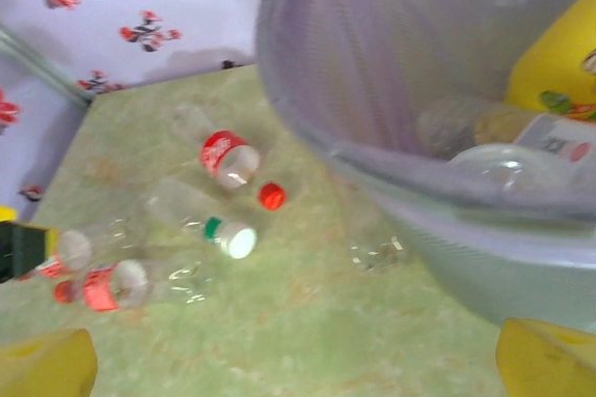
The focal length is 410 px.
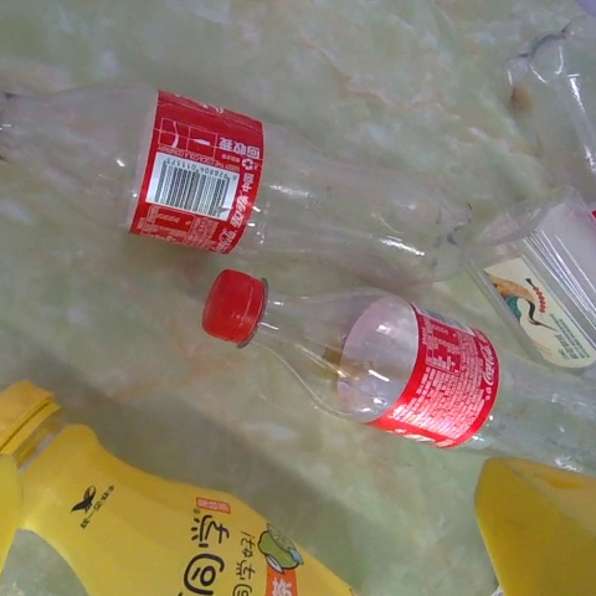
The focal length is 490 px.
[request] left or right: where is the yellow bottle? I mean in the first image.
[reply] Right.
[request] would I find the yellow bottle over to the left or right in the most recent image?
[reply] Left.
